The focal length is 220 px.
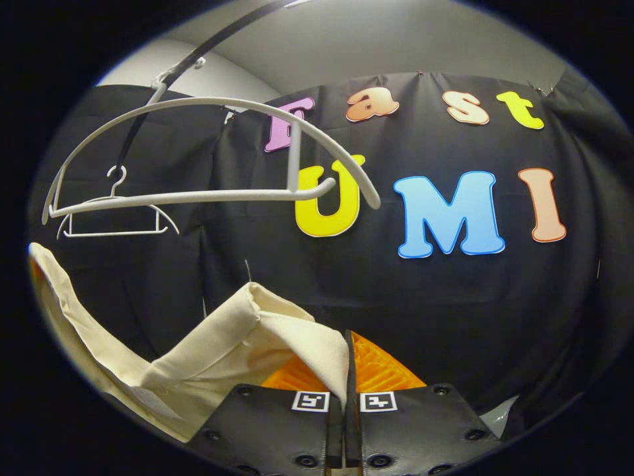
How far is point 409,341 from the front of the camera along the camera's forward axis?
1.778 feet

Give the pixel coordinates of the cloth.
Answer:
(236, 344)

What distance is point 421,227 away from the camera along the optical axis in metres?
0.585

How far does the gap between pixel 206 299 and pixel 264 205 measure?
0.550m

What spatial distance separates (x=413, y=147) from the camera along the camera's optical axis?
0.617 meters

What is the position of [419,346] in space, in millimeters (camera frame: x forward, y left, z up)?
(526, -310, -390)

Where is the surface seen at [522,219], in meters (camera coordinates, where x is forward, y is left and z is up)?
(0.417, -0.622, 0.071)

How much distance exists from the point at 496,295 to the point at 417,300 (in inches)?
10.33

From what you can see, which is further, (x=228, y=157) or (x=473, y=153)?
(x=228, y=157)

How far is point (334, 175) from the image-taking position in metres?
0.747

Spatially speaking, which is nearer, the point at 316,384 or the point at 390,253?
the point at 316,384

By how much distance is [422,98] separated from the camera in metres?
0.606

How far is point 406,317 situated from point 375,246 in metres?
0.275

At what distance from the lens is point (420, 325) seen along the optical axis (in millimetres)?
539

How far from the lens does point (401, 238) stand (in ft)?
2.001

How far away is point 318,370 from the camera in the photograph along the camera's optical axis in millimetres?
83

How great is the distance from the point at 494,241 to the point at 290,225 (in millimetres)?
703

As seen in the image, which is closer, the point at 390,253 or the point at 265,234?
the point at 390,253
